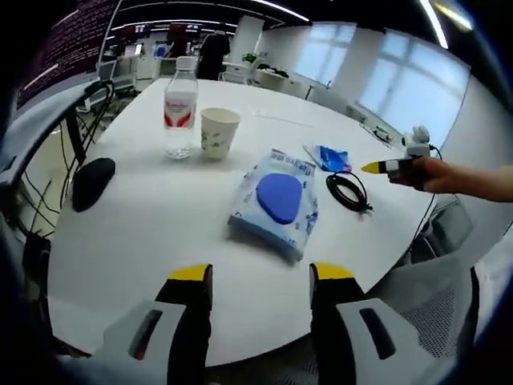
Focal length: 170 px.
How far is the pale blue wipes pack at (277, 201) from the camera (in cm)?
26.4
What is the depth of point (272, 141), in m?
0.42
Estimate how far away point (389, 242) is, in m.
0.28
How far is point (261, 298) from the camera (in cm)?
15.5
